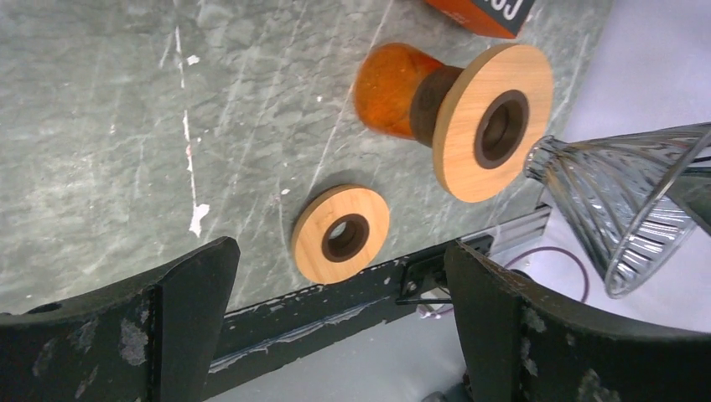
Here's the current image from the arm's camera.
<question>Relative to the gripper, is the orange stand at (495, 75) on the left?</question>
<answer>no</answer>
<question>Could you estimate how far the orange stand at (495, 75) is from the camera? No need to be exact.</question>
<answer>about 240 millimeters</answer>
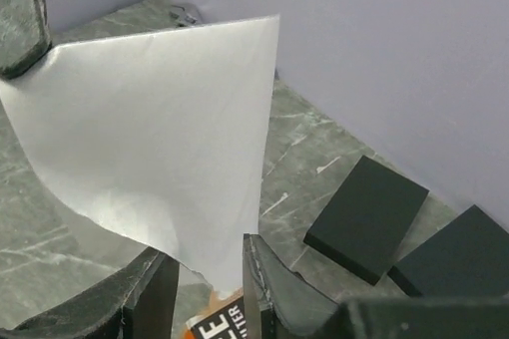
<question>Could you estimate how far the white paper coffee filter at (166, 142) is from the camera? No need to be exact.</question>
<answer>about 110 millimeters</answer>
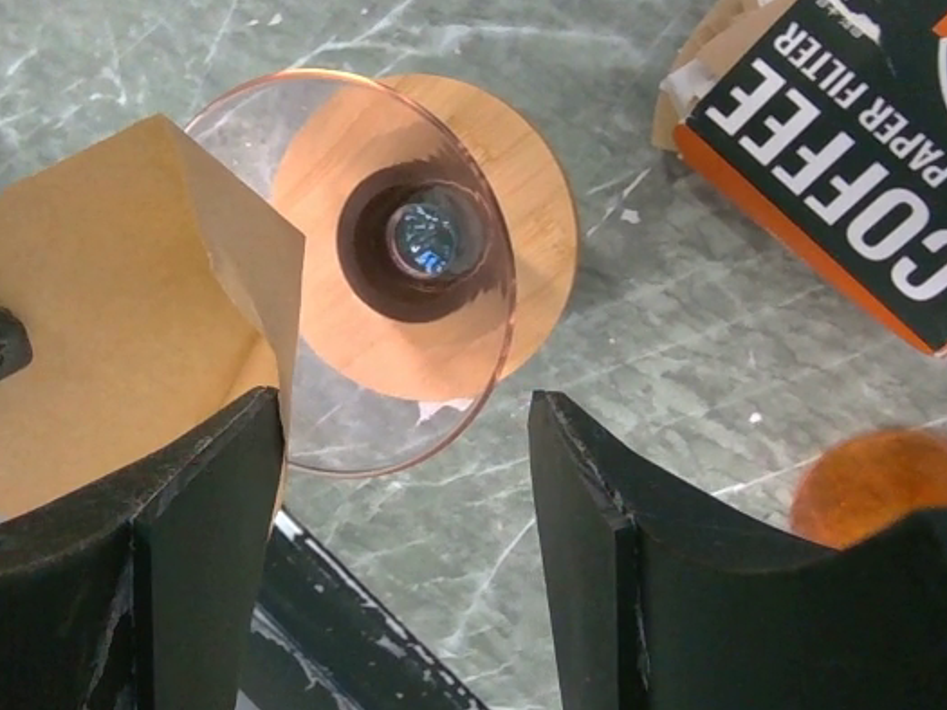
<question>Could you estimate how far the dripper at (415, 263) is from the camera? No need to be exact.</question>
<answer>about 303 millimeters</answer>
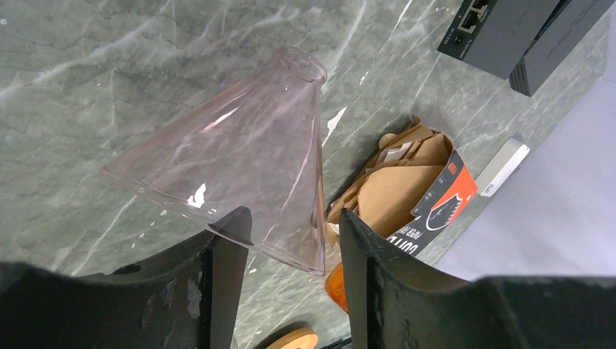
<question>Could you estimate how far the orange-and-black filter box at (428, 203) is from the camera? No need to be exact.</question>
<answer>about 297 millimeters</answer>
